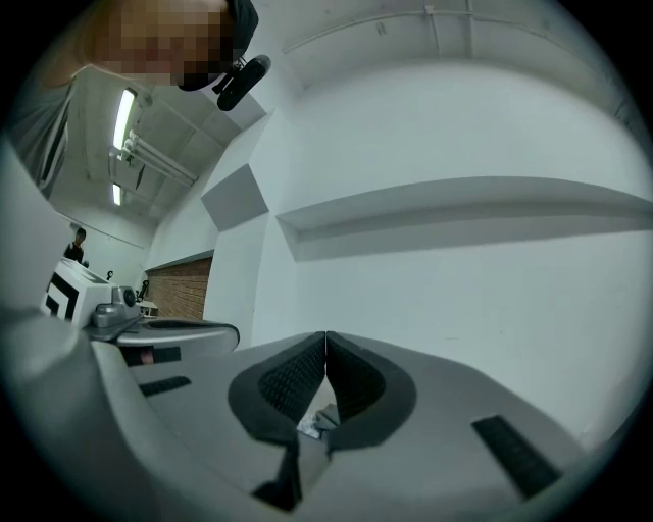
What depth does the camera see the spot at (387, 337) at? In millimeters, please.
438 millimeters
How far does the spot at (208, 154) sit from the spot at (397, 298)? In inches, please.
112.6 inches
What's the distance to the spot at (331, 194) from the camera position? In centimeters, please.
48.5 centimeters
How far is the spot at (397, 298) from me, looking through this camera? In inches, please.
18.1 inches
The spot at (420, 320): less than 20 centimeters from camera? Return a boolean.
false
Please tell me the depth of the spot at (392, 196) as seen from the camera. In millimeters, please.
436 millimeters
